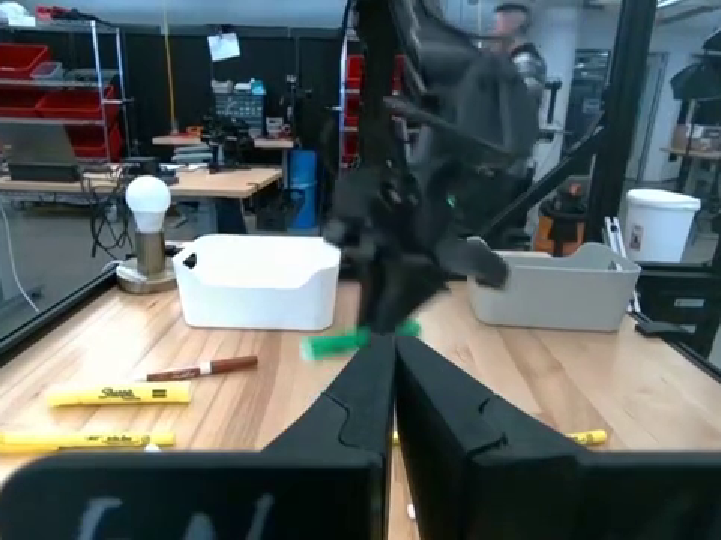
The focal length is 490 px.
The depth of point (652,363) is 0.535 m.
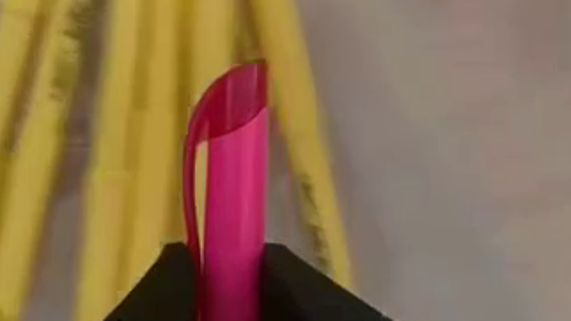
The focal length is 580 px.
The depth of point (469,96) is 0.182 m.
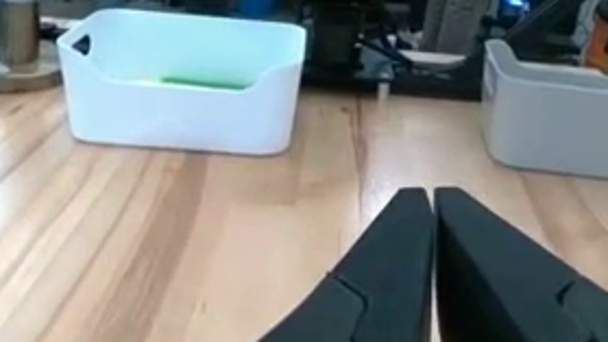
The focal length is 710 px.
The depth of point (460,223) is 0.091 m.
